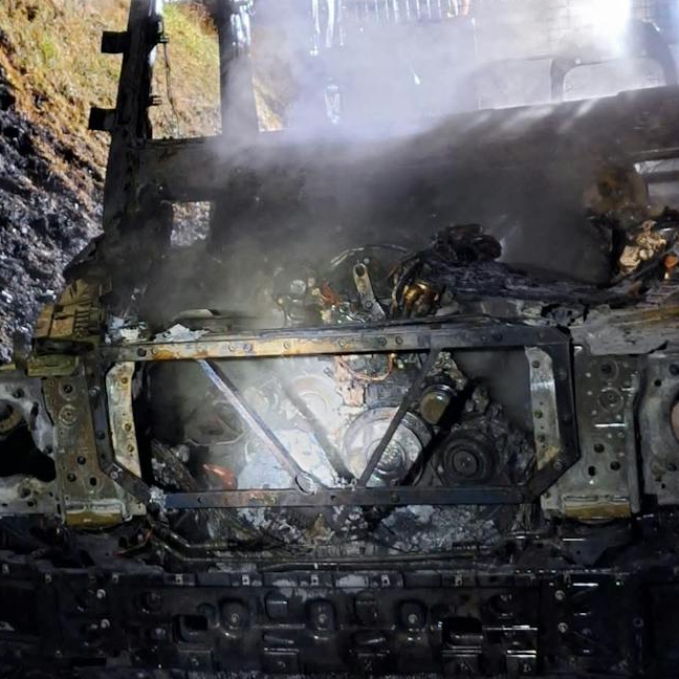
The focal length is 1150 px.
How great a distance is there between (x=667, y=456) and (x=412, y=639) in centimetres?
81

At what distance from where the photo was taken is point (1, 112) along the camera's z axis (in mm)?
8271

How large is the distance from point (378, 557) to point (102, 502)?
771mm

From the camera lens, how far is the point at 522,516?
309 centimetres

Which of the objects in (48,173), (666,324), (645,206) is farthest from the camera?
(48,173)

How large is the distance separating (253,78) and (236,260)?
1111 mm

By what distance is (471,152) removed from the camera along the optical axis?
162 inches

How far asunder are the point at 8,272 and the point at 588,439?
4.97 m

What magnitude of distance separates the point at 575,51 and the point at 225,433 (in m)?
2.19

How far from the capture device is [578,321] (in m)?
3.01

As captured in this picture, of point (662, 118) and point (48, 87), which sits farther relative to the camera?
point (48, 87)

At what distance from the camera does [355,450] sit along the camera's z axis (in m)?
3.36

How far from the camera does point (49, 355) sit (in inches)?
128

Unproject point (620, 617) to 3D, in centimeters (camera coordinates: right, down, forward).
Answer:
(70, 68, 295)

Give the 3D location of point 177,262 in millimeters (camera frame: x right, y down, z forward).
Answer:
(-573, -277, 4066)

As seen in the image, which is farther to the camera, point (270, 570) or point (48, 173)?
point (48, 173)

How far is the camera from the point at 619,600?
9.66ft

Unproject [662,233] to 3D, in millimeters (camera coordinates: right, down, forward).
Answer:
(1045, -349, 3730)

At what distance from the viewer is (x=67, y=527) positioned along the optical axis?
328cm

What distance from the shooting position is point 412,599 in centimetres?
304

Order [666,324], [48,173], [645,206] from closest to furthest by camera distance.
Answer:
[666,324], [645,206], [48,173]

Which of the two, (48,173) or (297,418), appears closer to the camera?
(297,418)

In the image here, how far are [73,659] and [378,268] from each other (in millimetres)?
1469
